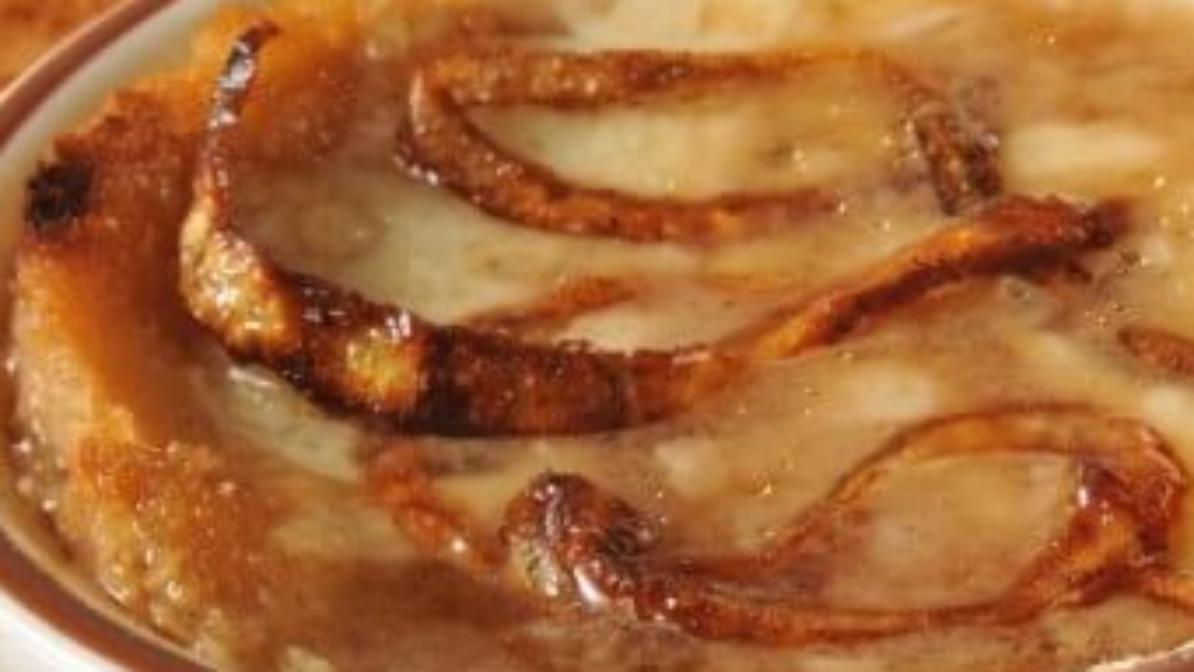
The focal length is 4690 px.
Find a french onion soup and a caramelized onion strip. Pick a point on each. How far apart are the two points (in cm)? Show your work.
French onion soup: at (733, 344), depth ≈ 27.8 cm
Caramelized onion strip: at (516, 365), depth ≈ 27.3 cm
Gap across the image ≈ 1.3 cm
Depth gap = 27.8 - 27.3 = 0.5 cm
Straight-line distance = sqrt(gap across the image^2 + depth gap^2) = sqrt(1.3^2 + 0.5^2) = 1.4 cm
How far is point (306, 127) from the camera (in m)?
0.296
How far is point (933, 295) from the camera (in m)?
0.280
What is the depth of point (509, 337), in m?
0.277
